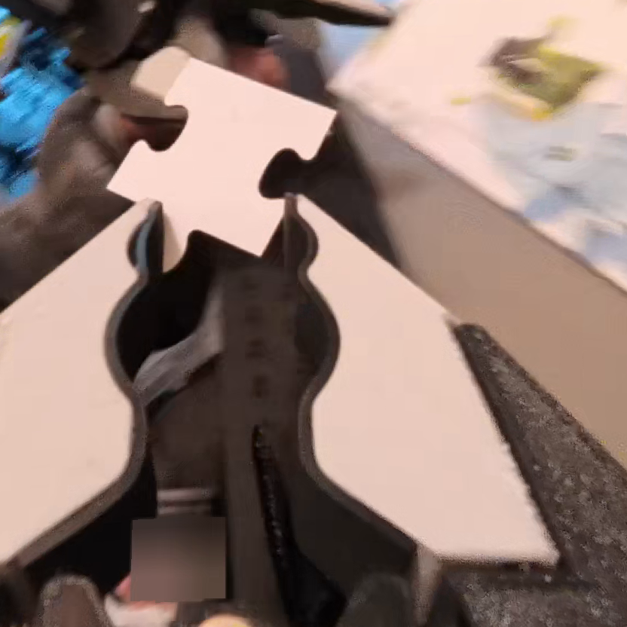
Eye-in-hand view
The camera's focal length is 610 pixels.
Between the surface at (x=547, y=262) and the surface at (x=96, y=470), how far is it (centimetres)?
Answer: 19.1 centimetres
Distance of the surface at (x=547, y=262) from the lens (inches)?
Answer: 8.9 inches
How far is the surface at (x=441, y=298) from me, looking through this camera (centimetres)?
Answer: 25.2 centimetres
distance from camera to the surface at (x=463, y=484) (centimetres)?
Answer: 7.5 centimetres
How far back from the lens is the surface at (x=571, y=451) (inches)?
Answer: 3.2 inches
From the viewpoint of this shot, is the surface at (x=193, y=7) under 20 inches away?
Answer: Yep
